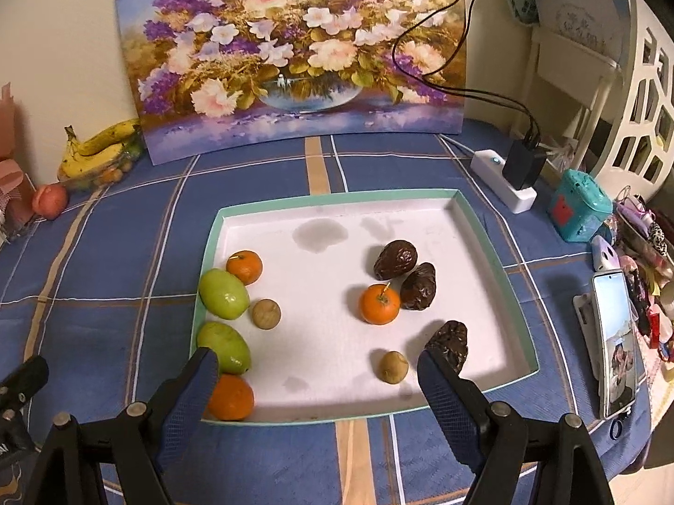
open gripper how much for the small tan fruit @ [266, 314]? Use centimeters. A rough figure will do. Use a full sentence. The small tan fruit @ [266, 314] has a width of 3 cm.
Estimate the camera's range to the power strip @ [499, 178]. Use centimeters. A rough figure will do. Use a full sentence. In this image, the depth of the power strip @ [499, 178] is roughly 33 cm.
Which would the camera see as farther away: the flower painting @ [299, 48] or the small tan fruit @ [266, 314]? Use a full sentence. Ranking the flower painting @ [299, 48] and the small tan fruit @ [266, 314] by depth, the farther comes out as the flower painting.
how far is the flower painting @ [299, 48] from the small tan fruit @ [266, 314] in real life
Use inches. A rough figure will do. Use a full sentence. The actual distance between the small tan fruit @ [266, 314] and the flower painting @ [299, 48] is close to 16 in.
